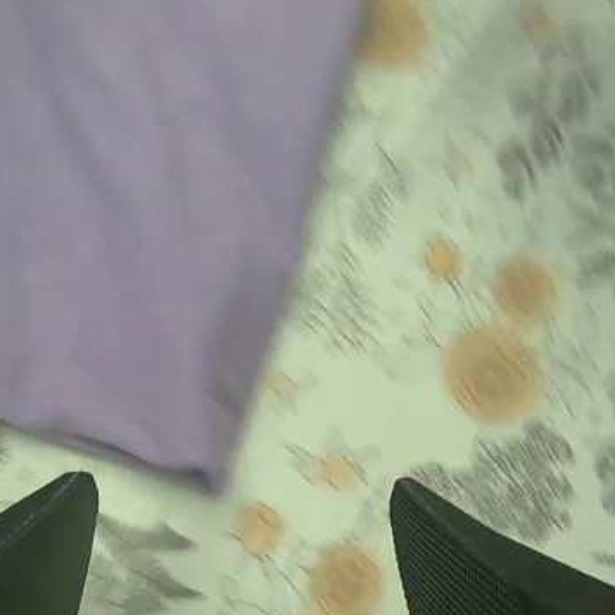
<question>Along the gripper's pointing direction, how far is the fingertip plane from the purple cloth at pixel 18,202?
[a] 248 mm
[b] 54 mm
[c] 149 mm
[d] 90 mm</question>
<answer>c</answer>
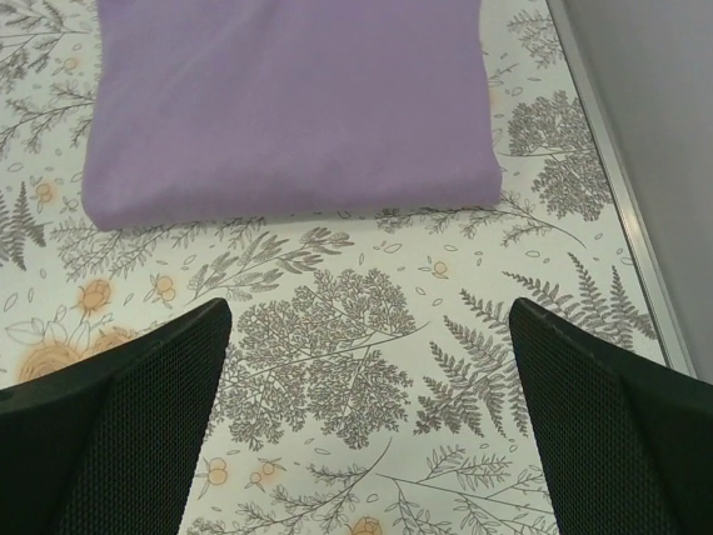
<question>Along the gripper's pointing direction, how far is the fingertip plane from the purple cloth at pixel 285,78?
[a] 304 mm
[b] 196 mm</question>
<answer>b</answer>
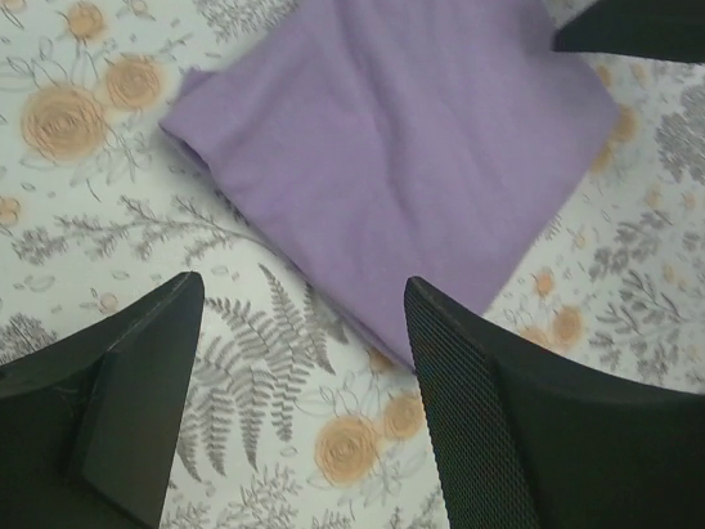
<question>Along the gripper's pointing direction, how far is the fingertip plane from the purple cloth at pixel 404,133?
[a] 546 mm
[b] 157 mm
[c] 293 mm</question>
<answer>b</answer>
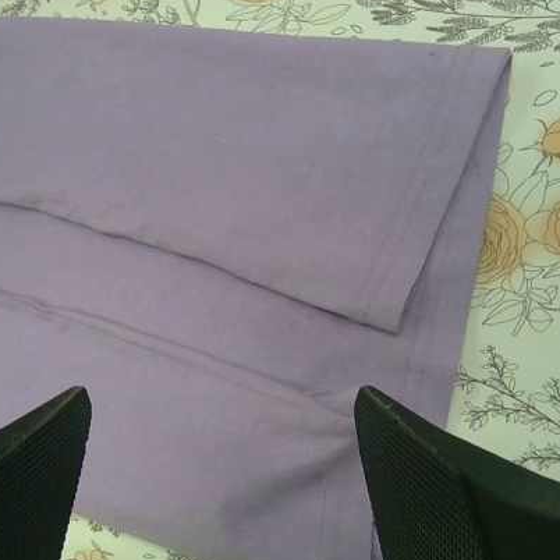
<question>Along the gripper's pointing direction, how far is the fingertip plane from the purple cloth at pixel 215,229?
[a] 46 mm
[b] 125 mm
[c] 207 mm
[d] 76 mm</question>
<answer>b</answer>
